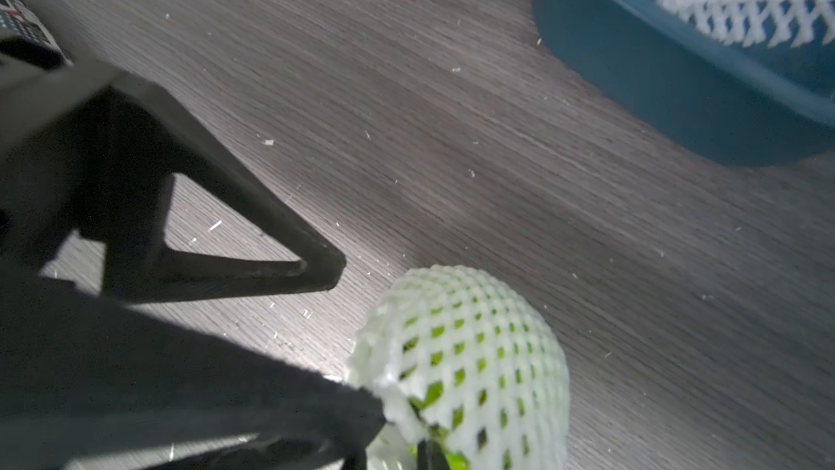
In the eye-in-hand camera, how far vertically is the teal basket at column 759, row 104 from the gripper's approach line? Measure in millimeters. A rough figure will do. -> 80 millimetres up
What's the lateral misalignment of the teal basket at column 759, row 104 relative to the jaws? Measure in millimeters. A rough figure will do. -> 104 millimetres right
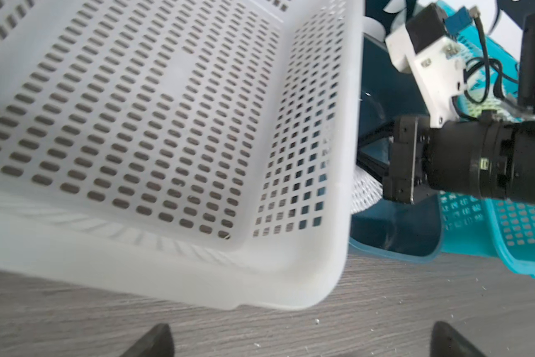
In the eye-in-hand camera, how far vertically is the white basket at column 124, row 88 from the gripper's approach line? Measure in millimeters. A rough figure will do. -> 48 millimetres up
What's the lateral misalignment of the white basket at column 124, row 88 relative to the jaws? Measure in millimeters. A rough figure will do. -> 143 millimetres left
